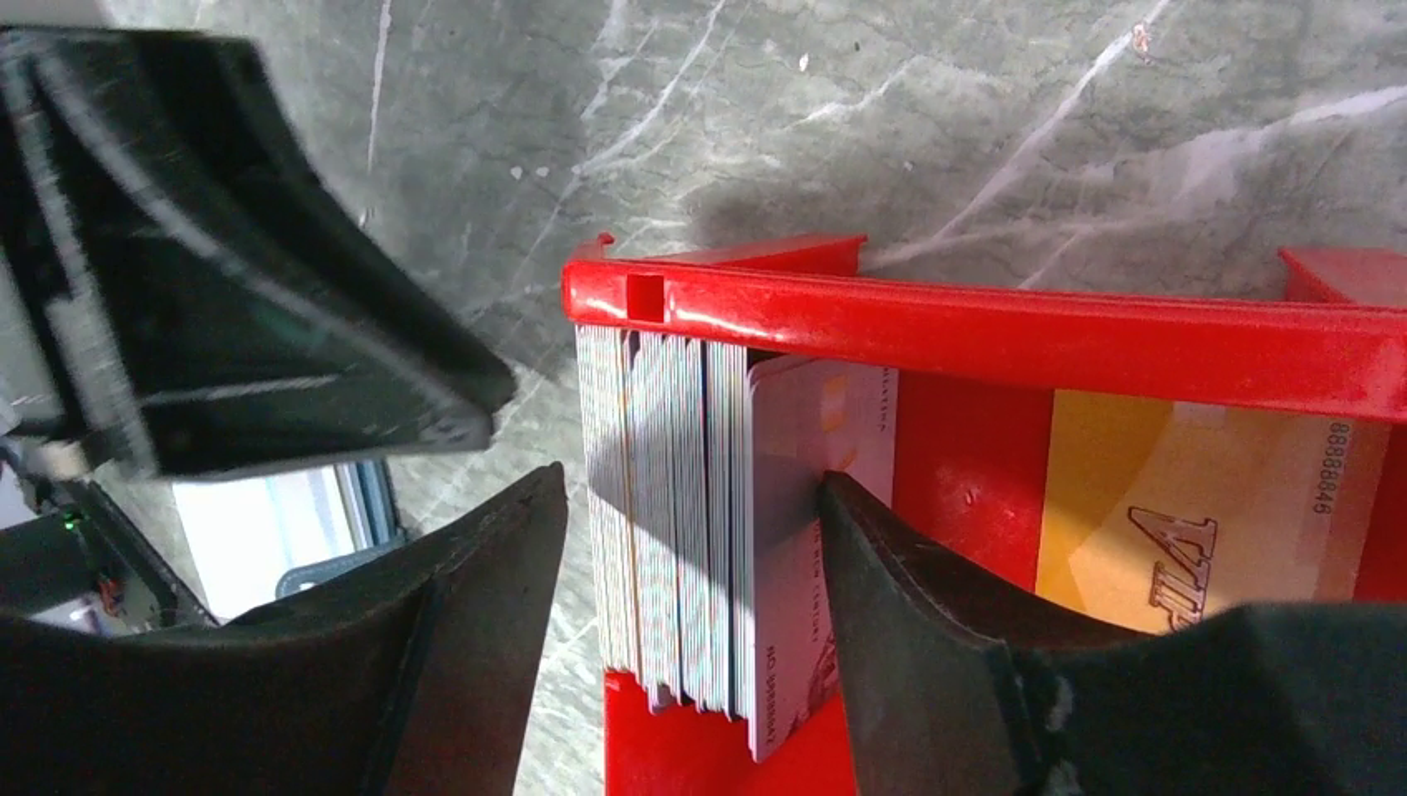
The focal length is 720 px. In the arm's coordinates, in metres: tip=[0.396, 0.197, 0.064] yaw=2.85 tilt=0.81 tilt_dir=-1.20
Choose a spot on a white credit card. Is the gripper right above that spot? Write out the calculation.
White credit card: at (823, 398)
Where the gripper would land: (688, 485)
Offset right in the image ≈ 0.024 m
Offset up in the image ≈ 0.020 m
Image right, in the arm's axes = (cos(yaw), sin(yaw)) = (cos(2.85), sin(2.85)) = (-0.958, 0.287)
Image up, in the arm's axes = (-sin(yaw), cos(yaw)) = (-0.287, -0.958)
Move = offset right × image right + offset up × image up = 0.024 × (-0.958, 0.287) + 0.020 × (-0.287, -0.958) = (-0.029, -0.012) m
Goal = tip + move = (0.396, 0.197) + (-0.029, -0.012) = (0.367, 0.185) m
Distance to move = √((-0.029)² + (-0.012)²) = 0.031 m
Lined up (within 0.02 m)? 0.031 ≥ 0.02, so no
